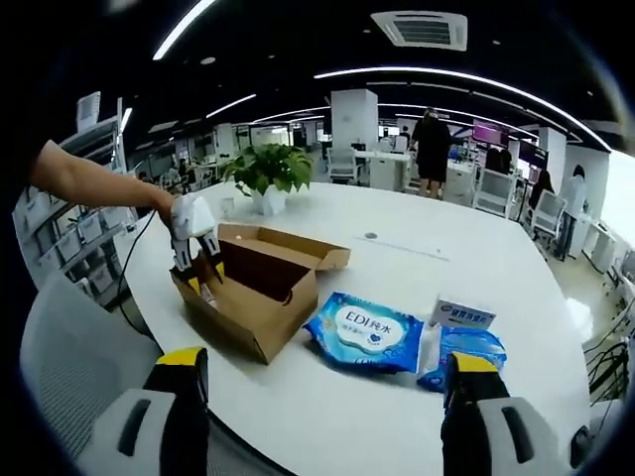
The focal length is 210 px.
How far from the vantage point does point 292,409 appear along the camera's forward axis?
227mm

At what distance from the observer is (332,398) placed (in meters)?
0.242

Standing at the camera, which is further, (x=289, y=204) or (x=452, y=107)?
(x=452, y=107)

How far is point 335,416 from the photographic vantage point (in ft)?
0.710

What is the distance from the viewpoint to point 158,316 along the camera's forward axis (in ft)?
1.180

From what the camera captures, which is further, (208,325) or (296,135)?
(296,135)

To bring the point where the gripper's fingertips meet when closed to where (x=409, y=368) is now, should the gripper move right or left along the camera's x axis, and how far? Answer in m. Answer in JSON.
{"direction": "right", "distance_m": 0.101}

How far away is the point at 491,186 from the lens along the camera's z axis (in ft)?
5.782

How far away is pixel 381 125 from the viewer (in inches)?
214.27

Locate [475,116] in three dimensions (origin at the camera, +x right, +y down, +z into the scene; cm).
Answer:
(432.5, -403.1, 388.4)

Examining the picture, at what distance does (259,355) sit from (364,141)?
5728mm

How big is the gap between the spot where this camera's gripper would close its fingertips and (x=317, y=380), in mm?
190

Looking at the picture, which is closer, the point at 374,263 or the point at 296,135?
the point at 374,263

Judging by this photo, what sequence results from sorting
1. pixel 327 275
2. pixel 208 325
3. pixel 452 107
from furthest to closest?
pixel 452 107 > pixel 327 275 > pixel 208 325

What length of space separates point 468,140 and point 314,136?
4660 mm

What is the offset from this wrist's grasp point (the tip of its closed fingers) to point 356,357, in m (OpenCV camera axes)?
(0.032, 0.089, 0.142)

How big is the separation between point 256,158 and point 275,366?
66.9cm

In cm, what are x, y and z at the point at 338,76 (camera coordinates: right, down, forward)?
(29.1, -415.3, 354.5)

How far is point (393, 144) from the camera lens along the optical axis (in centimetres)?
487.9

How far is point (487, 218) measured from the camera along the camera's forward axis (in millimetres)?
780

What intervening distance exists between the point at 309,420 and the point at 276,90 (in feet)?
20.018

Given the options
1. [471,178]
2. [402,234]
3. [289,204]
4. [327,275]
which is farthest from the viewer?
[471,178]

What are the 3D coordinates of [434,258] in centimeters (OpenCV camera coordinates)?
(29.5, 0.8, 52.1)

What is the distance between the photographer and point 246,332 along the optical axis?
0.826 ft

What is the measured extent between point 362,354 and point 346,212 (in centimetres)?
63.1

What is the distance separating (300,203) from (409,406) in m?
0.891

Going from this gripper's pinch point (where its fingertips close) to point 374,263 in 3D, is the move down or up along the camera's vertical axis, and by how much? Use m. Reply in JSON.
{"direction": "up", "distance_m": 0.036}
